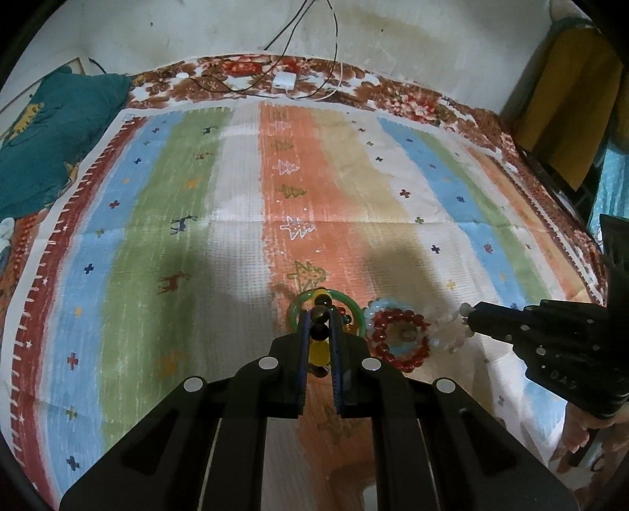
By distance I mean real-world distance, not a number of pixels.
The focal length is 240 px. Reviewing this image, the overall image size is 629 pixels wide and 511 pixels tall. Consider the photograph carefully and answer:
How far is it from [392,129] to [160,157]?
1.813ft

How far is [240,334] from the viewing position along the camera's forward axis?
0.204 meters

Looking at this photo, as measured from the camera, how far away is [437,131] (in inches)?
26.25

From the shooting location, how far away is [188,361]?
6.96 inches

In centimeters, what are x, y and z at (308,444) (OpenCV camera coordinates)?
(-0.9, 15.3, 15.8)

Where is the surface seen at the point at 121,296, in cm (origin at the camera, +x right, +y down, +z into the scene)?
(-20.8, 3.9, 19.0)

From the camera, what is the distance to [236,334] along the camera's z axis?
0.203 meters

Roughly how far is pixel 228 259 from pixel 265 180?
0.477ft

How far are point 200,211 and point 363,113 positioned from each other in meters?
0.543

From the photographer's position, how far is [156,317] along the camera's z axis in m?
0.191

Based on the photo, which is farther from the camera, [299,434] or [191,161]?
[191,161]

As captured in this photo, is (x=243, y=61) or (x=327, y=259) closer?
(x=327, y=259)

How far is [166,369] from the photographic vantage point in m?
0.166

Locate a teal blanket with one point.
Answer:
(51,138)

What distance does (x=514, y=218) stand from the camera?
1.528 ft

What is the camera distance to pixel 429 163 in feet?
1.610

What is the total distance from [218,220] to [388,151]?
1.261 feet

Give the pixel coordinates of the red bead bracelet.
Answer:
[399, 334]

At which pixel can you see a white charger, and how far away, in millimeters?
(284, 81), 606 millimeters
